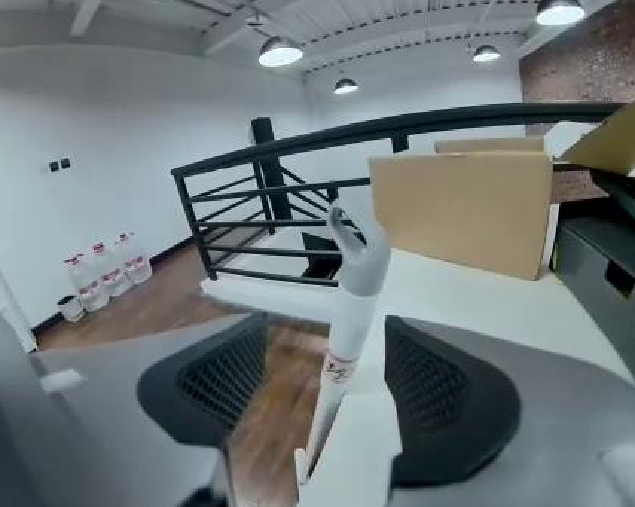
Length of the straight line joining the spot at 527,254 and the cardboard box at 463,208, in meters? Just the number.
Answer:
0.08
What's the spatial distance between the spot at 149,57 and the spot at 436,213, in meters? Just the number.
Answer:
3.49
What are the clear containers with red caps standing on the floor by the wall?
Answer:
Large plastic bottles
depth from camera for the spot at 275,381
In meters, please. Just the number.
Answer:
1.00
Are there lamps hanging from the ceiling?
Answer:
Yes, several
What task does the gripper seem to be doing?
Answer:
It seems to be picking up or placing a white bottle with a hooked top.
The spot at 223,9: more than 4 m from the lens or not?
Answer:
Nope
